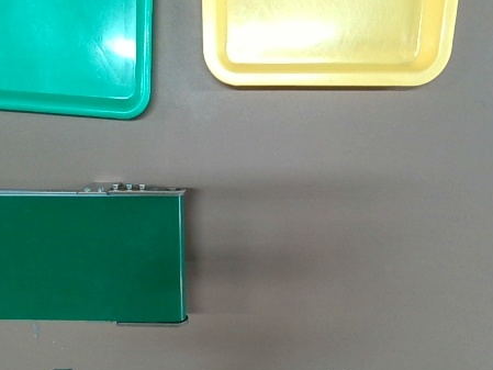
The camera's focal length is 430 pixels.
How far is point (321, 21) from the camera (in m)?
0.47
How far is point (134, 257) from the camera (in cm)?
47.5
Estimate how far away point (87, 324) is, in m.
0.57
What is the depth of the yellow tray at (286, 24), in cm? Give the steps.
Real size: about 26.4 cm
Edge pixels: (203, 24), (454, 24)
Size in the image = 454 - 203 = 251 px
Depth = focal length * real size / size in the image = 430 * 26.4 / 251 = 45.2 cm
